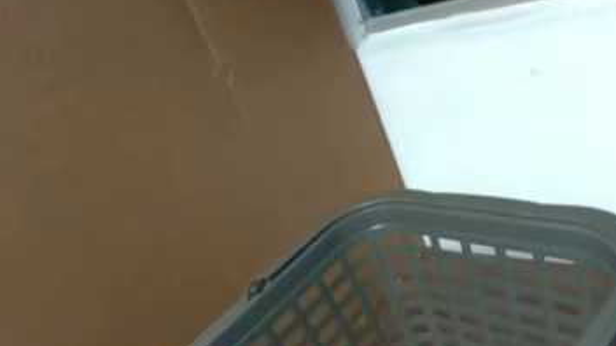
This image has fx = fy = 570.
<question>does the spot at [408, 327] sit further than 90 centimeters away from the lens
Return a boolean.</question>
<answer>false</answer>
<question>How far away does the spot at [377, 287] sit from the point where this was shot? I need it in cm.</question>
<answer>58.1 centimeters</answer>
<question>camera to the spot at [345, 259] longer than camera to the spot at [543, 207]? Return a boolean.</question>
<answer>true</answer>
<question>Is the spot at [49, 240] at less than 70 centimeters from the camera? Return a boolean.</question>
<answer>true</answer>
